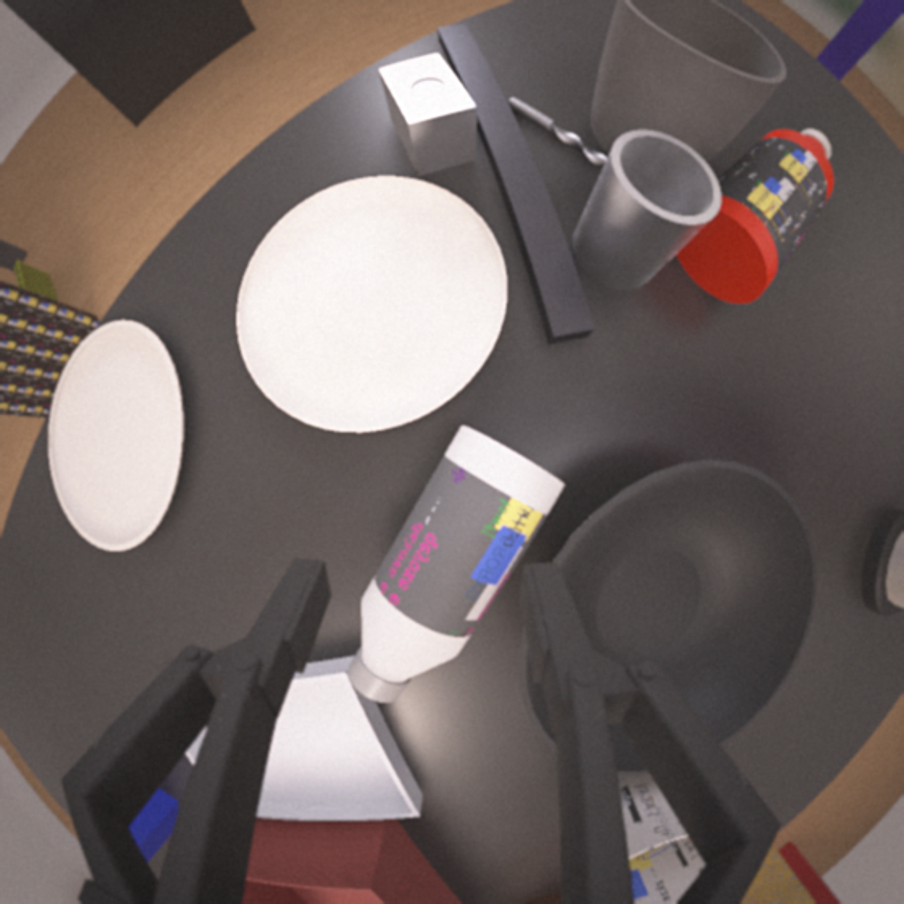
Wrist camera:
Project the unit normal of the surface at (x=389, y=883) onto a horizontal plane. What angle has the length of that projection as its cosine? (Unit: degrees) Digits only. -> 0
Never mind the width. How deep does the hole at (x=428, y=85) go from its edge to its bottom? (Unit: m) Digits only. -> 0.003
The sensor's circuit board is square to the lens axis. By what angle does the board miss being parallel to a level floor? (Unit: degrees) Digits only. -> 3
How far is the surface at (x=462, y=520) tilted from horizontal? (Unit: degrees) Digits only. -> 14
